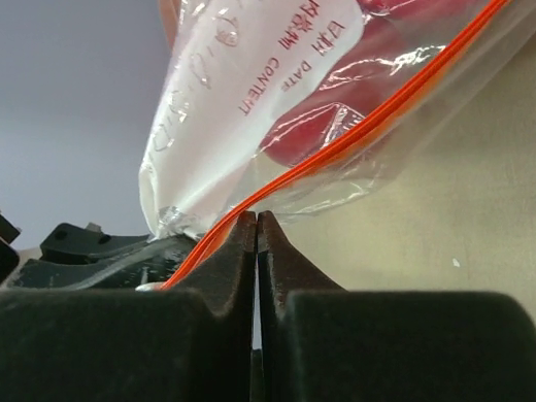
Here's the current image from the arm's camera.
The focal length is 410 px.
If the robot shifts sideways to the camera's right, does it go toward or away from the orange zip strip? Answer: toward
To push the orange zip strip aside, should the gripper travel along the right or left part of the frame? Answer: right
